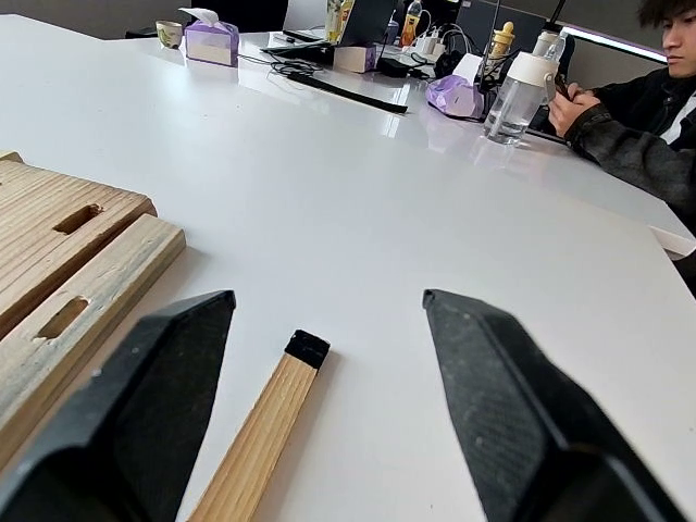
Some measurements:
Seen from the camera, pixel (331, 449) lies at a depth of 0.164 meters.
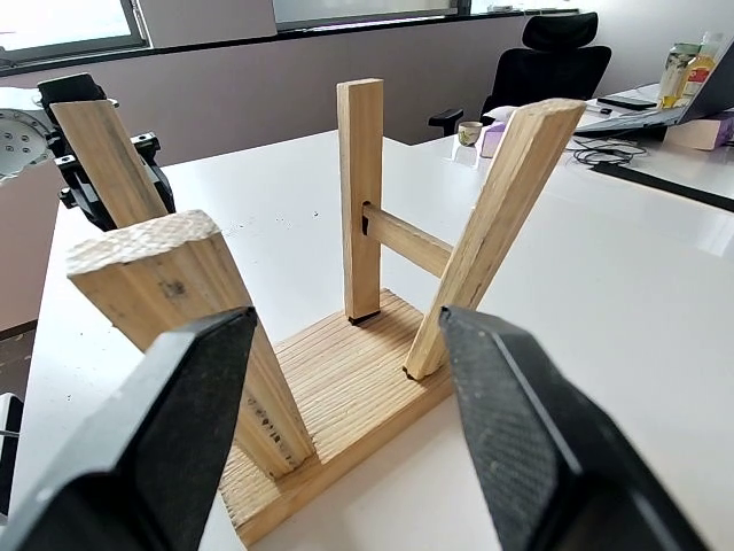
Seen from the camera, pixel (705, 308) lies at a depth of 0.362 meters.
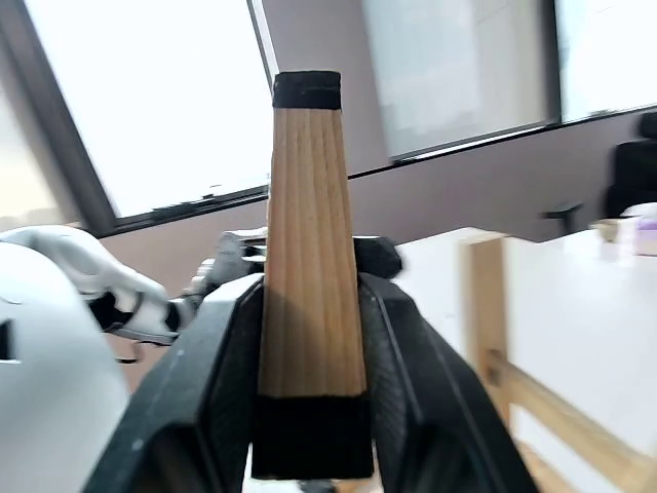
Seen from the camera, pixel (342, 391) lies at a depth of 0.083 meters.
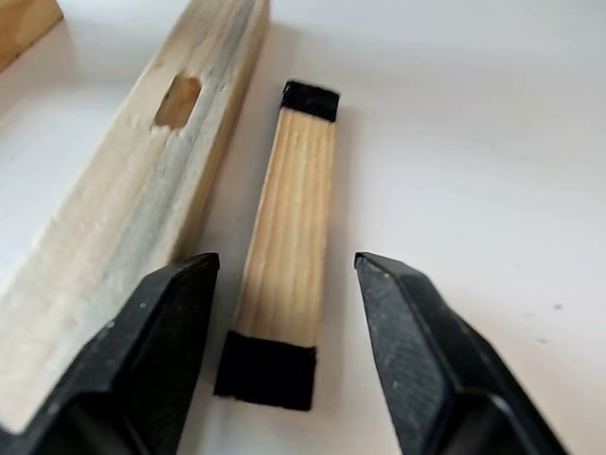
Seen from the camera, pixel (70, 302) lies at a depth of 0.076 meters.
